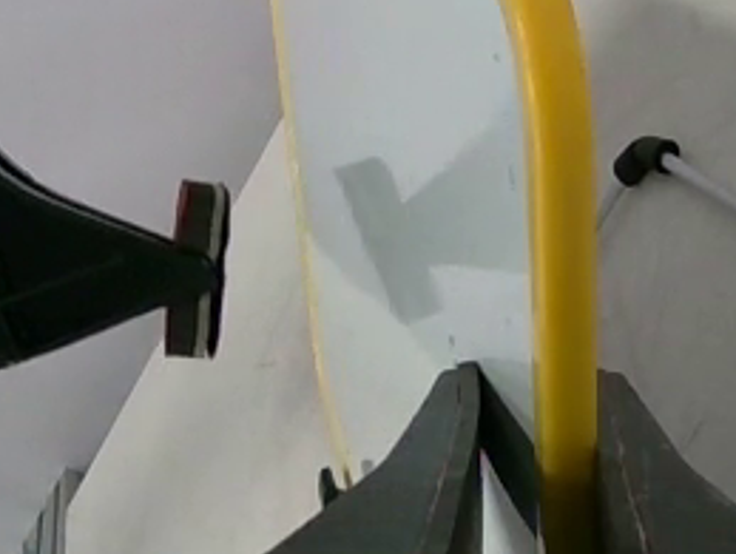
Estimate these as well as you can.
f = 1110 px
The camera's distance to the spot at pixel (419,495) comes out to 4 inches.
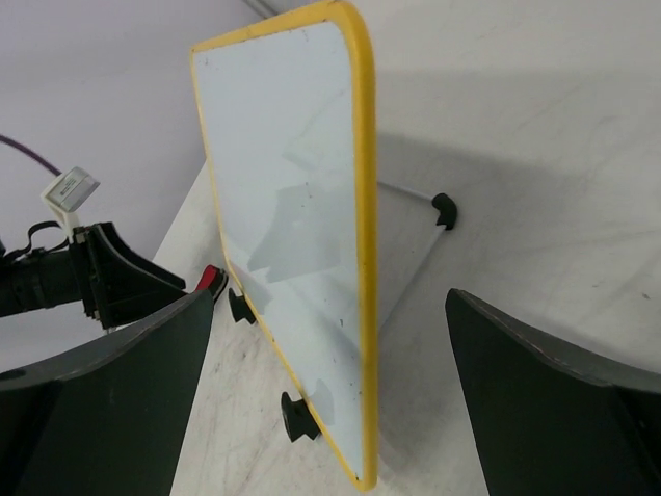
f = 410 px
The camera's distance to the spot at pixel (378,81) comes out to 16 inches.
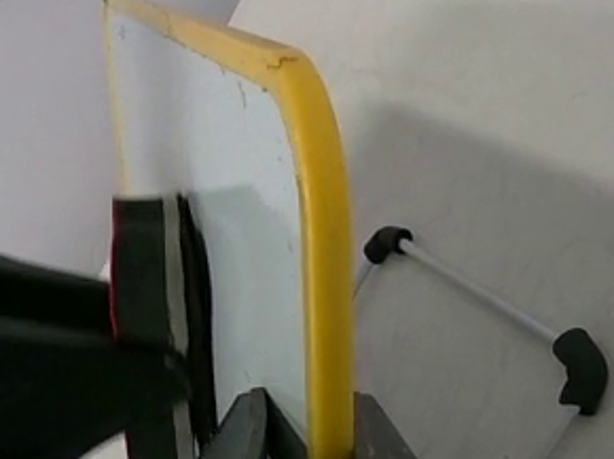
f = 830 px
The camera's distance to the spot at pixel (593,75) comes out to 12 inches.
